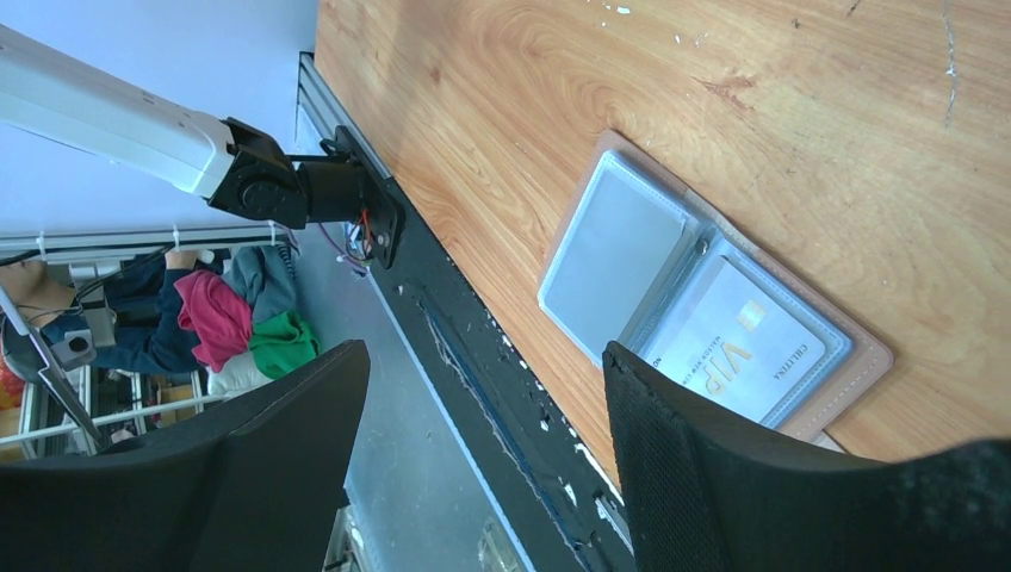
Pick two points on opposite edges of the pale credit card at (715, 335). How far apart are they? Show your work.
True size ≈ 5.6 cm
Edges: (677, 303), (786, 395)
Apparent size = sqrt((786 - 677)^2 + (395 - 303)^2) = 143 px
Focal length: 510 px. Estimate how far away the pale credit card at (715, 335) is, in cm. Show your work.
Distance from the camera = focal length * true size / apparent size = 510 * 5.6 / 143 = 20.0 cm
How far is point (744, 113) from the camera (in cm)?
20.2
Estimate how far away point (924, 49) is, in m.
0.153
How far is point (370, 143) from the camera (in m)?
0.546
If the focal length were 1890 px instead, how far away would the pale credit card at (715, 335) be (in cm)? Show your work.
Distance from the camera = focal length * true size / apparent size = 1890 * 5.6 / 143 = 74.0 cm
